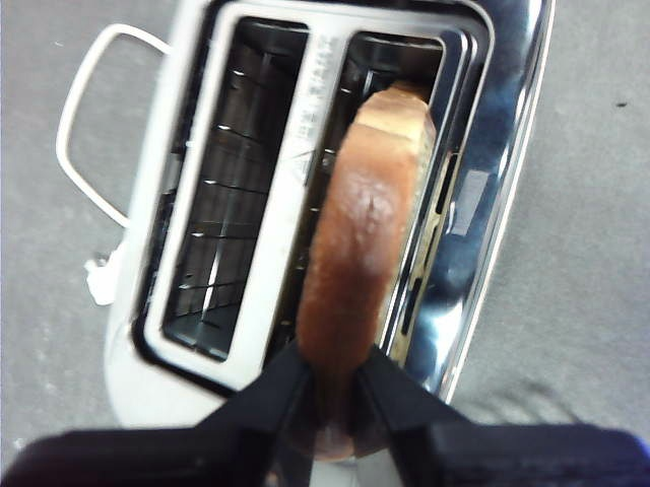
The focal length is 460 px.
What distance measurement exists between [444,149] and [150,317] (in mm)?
145

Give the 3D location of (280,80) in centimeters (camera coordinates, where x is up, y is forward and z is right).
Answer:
(8.4, 23.7, -2.7)

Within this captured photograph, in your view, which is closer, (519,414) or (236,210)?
(236,210)

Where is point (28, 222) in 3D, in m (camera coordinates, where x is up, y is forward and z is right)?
(0.023, 0.496, -0.325)

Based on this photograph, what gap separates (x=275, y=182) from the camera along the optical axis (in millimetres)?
186

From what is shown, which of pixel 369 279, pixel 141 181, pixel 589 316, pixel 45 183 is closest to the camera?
pixel 369 279

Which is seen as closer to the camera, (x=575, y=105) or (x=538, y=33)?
(x=538, y=33)

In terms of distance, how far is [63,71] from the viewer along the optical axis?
477mm

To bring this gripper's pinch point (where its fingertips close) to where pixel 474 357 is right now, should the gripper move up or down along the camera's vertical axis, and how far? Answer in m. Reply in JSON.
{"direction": "down", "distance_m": 0.054}

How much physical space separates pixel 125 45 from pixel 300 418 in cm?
46.4

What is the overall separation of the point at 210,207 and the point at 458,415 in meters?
0.165

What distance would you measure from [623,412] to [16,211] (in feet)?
1.923

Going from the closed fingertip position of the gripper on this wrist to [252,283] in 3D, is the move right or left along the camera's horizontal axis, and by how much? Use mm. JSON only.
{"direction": "left", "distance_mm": 33}

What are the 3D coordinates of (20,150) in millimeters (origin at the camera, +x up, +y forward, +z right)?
(102, 500, -337)

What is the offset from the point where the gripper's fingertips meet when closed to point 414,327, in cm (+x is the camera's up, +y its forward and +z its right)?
(-0.2, 2.8, 2.9)

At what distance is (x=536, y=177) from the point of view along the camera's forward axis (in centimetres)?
31.6

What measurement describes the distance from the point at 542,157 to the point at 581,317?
0.359 ft

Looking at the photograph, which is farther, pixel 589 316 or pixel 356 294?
pixel 589 316

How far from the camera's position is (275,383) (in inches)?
3.71

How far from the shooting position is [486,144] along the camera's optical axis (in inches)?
6.02

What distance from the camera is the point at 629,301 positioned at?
0.972ft

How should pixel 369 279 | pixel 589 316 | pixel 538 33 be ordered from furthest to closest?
pixel 589 316
pixel 538 33
pixel 369 279

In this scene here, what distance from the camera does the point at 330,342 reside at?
97 millimetres

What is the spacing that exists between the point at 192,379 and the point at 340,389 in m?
0.118

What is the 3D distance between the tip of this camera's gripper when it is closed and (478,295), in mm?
61

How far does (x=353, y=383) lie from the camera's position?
0.102 metres

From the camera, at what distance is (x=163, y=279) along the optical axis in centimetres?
20.7
